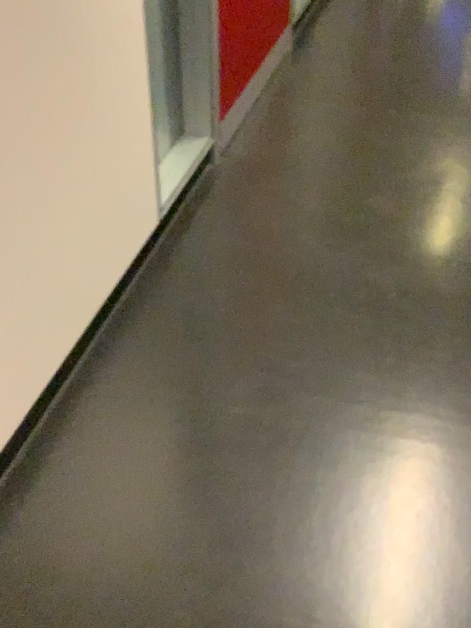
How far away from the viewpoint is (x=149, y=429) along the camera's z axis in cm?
158

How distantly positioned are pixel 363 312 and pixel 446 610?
0.76m

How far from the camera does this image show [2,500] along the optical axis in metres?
1.44

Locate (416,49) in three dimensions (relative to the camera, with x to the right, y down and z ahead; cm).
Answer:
(73, -107, 322)

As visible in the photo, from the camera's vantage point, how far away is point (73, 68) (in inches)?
57.0

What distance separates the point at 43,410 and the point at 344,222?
100 cm

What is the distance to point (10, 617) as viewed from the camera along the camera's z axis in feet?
4.17

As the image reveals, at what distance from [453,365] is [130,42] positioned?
38.0 inches

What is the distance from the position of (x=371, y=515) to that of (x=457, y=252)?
0.89m

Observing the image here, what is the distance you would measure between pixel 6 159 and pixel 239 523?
2.38 ft

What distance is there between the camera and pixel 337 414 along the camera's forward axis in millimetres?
1611

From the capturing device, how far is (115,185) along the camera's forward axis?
5.69 ft

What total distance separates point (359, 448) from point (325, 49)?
83.6 inches

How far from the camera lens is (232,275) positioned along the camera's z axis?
198 centimetres

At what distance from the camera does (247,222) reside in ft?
7.15

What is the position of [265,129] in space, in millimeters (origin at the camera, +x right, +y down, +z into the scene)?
(100, -614, 2651)

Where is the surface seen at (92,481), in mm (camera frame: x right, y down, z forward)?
(-260, 306, 1481)

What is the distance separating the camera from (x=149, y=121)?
1.91m
